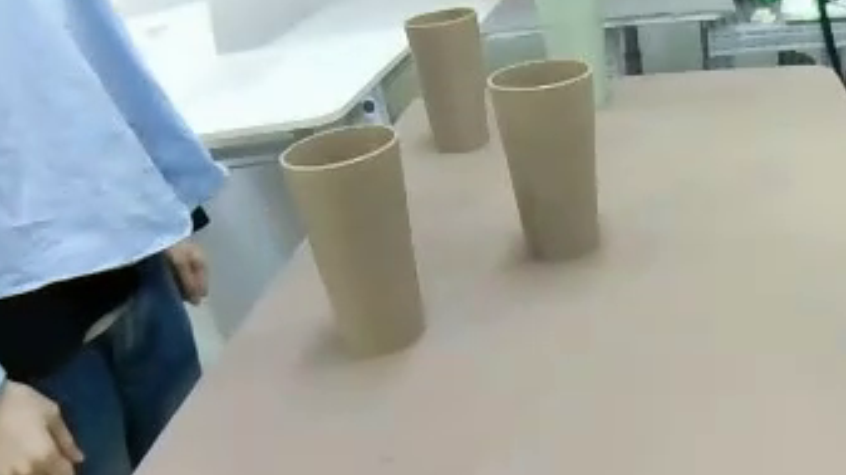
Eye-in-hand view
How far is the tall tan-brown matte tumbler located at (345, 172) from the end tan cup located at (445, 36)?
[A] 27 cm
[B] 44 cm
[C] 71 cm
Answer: B
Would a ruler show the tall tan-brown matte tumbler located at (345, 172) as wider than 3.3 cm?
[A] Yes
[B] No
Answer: A
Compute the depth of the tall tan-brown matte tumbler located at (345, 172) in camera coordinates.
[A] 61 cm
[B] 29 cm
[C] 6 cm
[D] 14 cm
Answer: A
